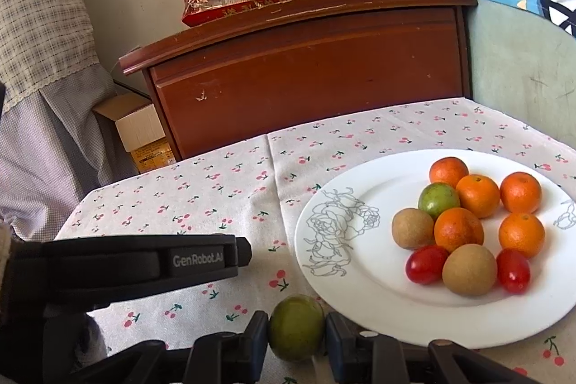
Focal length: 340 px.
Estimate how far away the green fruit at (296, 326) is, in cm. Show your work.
Actual size ≈ 2.7 cm
Endpoints: (296, 295), (296, 361)
Apparent size = 361 - 295 = 66 px
Distance = focal length × actual size / apparent size = 340 × 2.7 / 66 = 13.9 cm
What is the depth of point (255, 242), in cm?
25.2
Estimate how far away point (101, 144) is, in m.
0.542
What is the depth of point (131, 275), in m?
0.092
